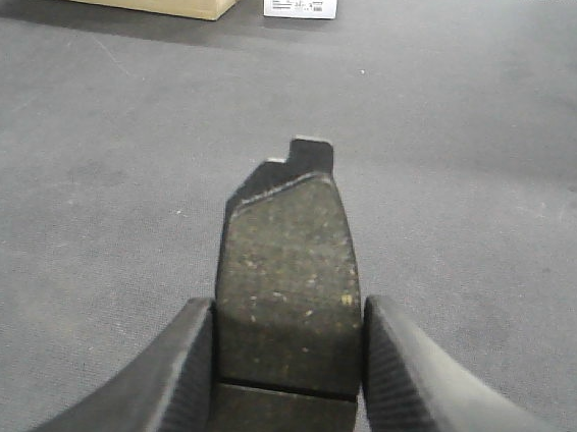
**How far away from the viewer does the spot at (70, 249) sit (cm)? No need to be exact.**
50 centimetres

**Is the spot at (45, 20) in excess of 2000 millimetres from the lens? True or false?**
False

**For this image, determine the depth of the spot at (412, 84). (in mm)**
777 millimetres

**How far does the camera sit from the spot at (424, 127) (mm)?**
683 millimetres

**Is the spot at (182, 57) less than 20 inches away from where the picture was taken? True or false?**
False

